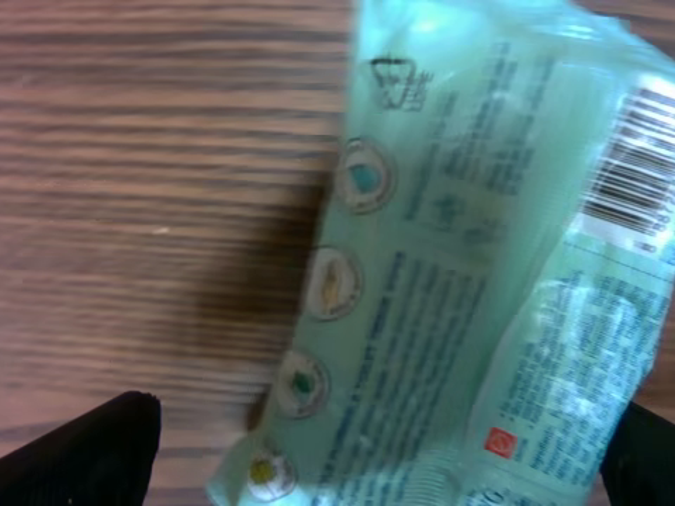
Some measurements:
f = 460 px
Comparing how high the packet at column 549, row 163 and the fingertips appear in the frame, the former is higher.
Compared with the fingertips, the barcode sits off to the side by 0.05 m to the right.
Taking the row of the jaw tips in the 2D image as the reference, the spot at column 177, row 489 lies below it.
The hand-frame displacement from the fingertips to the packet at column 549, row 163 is 0.03 m to the right, 0.05 m up and 0.01 m forward.
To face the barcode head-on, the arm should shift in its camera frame up.
